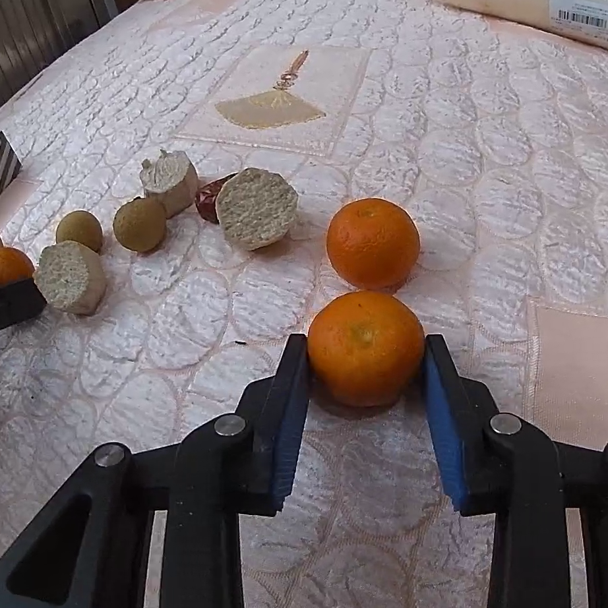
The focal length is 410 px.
- Working up from the photo's lower edge, would the orange @ 367,340 be met sooner than the pale rough chunk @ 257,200?
= yes
- Which side of the orange @ 367,340, right or left from the camera's view, is farther from the pale rough chunk for a hand to reach in?
= right
- To set a cup at the far left of the pair in the image, next to which object should it go, the pale rough chunk or the orange @ 367,340?
= the pale rough chunk
